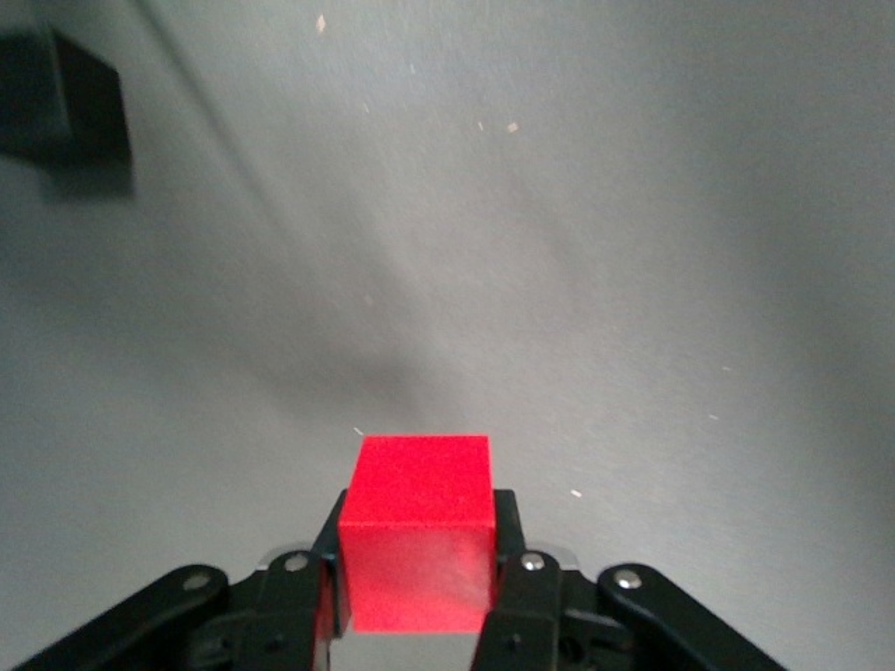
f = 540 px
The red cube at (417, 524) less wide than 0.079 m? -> Yes
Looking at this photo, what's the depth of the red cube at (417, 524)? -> It's 0.116 m away.
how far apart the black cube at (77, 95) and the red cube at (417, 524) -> Approximately 0.193 m.
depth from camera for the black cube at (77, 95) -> Its depth is about 0.191 m.
